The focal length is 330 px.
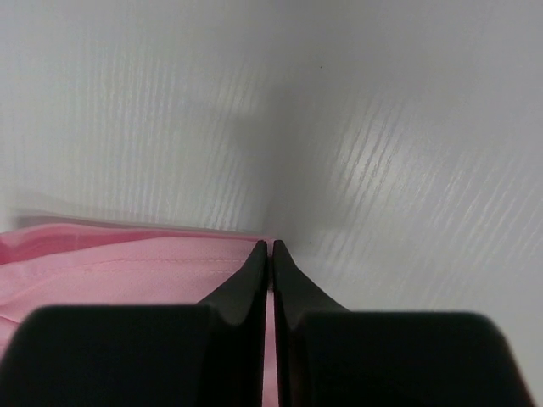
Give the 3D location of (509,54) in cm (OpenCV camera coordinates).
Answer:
(8.4, -5.4, 11.6)

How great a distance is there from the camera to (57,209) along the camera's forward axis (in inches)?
5.98

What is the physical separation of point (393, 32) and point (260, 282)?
0.319 ft

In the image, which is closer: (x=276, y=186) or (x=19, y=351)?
(x=19, y=351)

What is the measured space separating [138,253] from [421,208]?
12.9 cm

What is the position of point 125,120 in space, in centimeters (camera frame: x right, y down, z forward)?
(-6.0, -3.6, 13.4)

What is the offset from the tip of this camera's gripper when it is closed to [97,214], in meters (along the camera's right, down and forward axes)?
(-0.079, -0.015, 0.002)

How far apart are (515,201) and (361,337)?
5.52 inches

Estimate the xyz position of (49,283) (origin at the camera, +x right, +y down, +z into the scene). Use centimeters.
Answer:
(-11.2, 3.8, 16.4)

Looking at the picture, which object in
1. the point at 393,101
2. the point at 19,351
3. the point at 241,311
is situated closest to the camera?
the point at 19,351

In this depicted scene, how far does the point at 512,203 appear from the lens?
136 millimetres

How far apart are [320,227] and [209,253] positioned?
0.05 metres

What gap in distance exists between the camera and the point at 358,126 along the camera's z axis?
0.13m

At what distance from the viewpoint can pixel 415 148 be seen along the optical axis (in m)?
0.13

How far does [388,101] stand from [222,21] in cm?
6.7

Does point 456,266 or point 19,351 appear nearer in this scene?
point 19,351

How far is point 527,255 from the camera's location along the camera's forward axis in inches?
5.70

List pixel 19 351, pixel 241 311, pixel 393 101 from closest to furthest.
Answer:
pixel 19 351 < pixel 241 311 < pixel 393 101

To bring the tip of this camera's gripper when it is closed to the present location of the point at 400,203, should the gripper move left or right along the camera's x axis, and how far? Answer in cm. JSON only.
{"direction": "right", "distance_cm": 5.5}

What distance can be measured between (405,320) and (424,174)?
115mm

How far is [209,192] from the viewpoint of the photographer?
14.3cm

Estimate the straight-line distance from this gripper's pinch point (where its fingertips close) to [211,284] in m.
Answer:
0.03

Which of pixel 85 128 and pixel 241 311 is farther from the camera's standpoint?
pixel 85 128

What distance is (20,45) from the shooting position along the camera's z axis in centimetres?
12.7

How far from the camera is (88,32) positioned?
0.12 m

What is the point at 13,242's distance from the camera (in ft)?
0.52

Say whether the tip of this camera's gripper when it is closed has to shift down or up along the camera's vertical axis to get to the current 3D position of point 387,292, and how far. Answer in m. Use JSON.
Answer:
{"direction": "down", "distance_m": 0.023}
